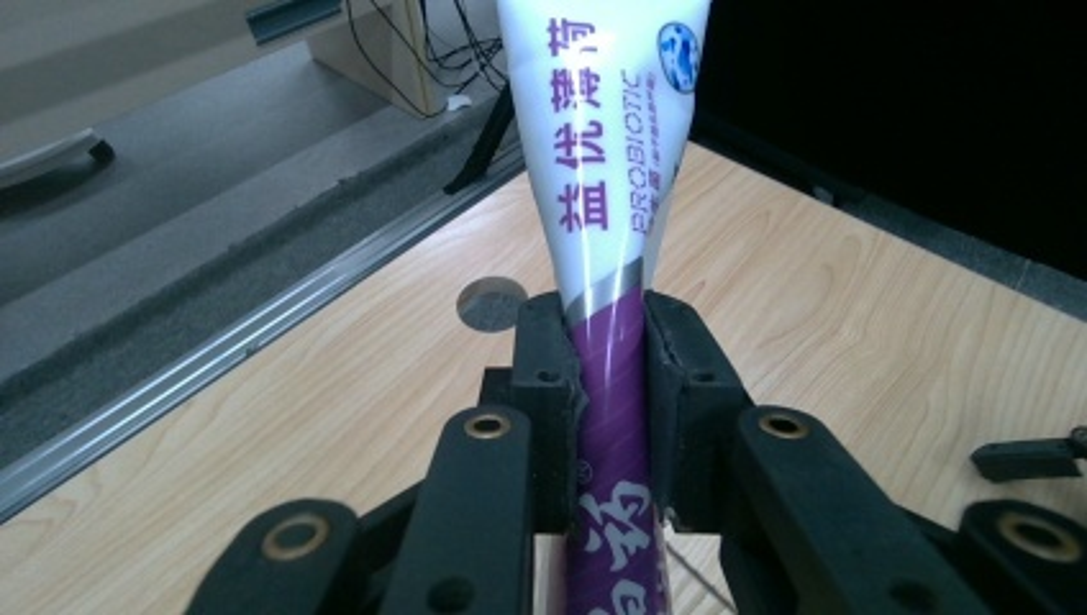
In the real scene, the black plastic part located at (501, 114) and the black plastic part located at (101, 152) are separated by 112.0cm, point to point.
